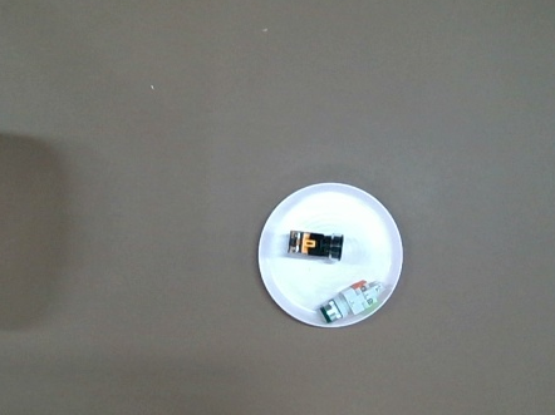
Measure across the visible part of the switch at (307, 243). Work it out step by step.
Real size ≈ 6.6 cm
Edge pixels: (289, 242), (342, 247)
Size in the image = √((342 − 289)² + (247 − 242)²) = 53 px
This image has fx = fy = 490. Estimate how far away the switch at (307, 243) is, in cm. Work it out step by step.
Distance from the camera = focal length × real size ÷ size in the image = 490 × 6.6 ÷ 53 = 61.0 cm
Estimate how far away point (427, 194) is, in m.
0.639
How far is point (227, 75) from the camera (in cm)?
64.2
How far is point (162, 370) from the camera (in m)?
0.637
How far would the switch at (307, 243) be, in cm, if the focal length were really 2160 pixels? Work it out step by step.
Distance from the camera = focal length × real size ÷ size in the image = 2160 × 6.6 ÷ 53 = 269.0 cm
